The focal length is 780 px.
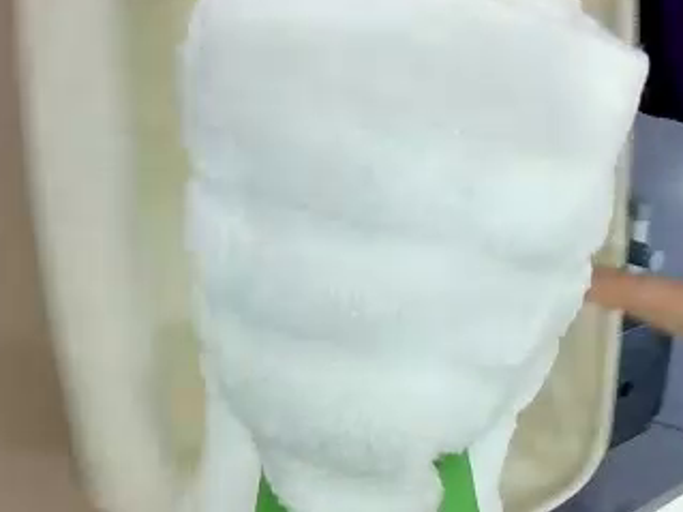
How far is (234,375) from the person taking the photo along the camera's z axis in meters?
0.12

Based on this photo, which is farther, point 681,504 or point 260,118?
point 681,504

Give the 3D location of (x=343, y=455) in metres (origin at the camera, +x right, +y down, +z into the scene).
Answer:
(0.000, 0.031, 0.119)

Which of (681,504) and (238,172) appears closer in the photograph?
(238,172)

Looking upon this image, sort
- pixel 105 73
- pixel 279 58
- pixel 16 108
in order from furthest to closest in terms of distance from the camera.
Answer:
pixel 16 108
pixel 105 73
pixel 279 58

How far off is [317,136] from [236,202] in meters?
0.02

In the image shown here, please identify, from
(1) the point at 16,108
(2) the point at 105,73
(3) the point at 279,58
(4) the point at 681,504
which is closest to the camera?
(3) the point at 279,58

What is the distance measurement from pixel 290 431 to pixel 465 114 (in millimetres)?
56

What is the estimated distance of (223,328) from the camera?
0.403ft

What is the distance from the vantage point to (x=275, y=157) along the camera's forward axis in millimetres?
112

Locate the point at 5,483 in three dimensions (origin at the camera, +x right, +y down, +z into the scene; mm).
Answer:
(-163, 107, 338)

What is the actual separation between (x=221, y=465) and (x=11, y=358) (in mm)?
232

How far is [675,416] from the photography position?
1.89 meters

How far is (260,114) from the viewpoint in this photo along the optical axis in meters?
0.11

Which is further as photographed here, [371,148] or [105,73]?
[105,73]

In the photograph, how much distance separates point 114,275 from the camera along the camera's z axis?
240mm

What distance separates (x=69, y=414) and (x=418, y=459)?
273mm

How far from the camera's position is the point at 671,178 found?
1666 millimetres

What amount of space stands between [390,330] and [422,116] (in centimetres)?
3.2

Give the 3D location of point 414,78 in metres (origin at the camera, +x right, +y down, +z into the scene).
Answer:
(0.010, -0.025, 0.105)

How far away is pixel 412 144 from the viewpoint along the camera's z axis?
108mm

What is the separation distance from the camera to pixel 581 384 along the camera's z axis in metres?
0.37

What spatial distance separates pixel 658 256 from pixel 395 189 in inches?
69.25
